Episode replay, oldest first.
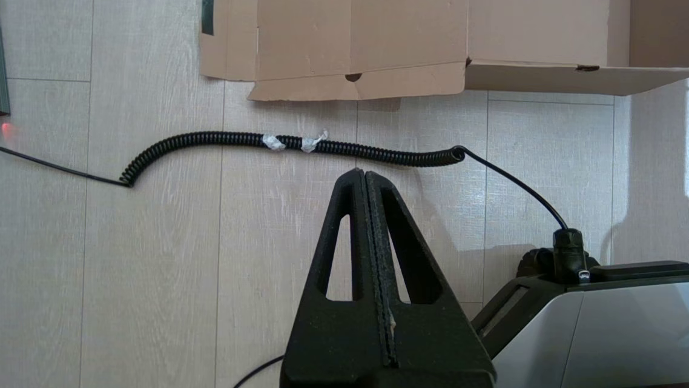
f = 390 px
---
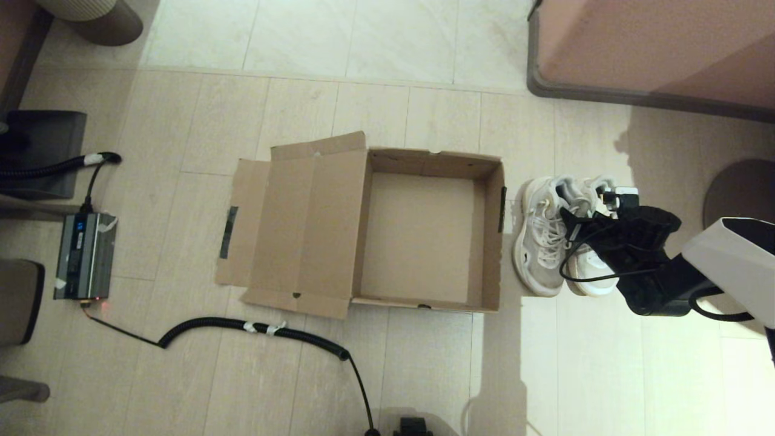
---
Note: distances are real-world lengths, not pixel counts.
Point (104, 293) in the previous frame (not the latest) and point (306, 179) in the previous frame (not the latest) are 36.1 cm apart.
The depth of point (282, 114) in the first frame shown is 60.9 cm.
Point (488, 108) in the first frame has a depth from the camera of 63.0 cm.
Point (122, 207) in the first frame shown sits 59.2 cm from the camera.
